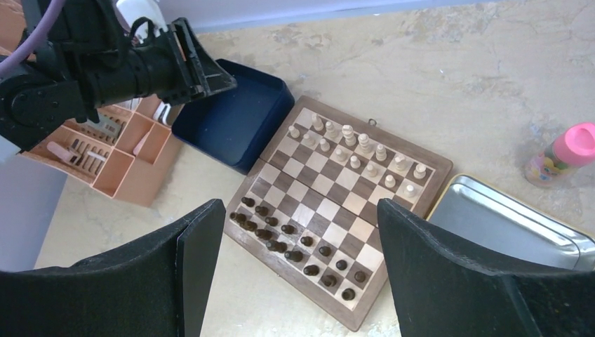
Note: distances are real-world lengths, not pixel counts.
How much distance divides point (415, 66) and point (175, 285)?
567 mm

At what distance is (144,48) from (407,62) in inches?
17.00

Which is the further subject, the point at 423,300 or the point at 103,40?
the point at 103,40

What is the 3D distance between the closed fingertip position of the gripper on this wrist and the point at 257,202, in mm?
389

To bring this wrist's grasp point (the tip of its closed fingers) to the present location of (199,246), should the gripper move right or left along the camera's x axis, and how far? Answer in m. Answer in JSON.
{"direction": "left", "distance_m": 0.037}

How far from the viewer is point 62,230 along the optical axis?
2.215 ft

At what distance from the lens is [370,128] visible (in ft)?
1.684

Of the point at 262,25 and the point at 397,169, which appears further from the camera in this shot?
the point at 262,25

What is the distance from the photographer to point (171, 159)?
0.637 m

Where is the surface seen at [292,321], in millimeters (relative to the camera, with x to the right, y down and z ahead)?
(-17, 233, 478)

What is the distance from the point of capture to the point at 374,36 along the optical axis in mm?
595

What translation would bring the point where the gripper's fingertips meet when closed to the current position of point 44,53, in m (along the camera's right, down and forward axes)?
(-0.238, -0.127, 0.129)

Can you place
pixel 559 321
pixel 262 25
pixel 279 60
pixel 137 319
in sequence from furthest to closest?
pixel 262 25, pixel 279 60, pixel 137 319, pixel 559 321

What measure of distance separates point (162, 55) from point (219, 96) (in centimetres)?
28.5

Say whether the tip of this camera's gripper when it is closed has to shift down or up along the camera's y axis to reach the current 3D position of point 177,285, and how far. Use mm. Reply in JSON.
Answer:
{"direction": "down", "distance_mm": 20}

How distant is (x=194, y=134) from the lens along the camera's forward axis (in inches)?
25.37

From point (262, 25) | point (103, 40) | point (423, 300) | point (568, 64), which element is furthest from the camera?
point (262, 25)

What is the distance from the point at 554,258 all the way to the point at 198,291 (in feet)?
1.575

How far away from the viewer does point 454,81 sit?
522 mm

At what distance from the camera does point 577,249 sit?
1.291 feet

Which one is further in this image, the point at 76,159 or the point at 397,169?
the point at 76,159

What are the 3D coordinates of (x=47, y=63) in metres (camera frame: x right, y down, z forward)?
(-0.239, -0.103, 0.281)

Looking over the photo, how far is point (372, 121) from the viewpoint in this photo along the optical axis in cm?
53.0

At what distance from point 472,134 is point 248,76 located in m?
0.432

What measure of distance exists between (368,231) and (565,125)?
335 millimetres

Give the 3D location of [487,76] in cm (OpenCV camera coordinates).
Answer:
(31.0, -16.3, 50.8)

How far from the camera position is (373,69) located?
0.573m
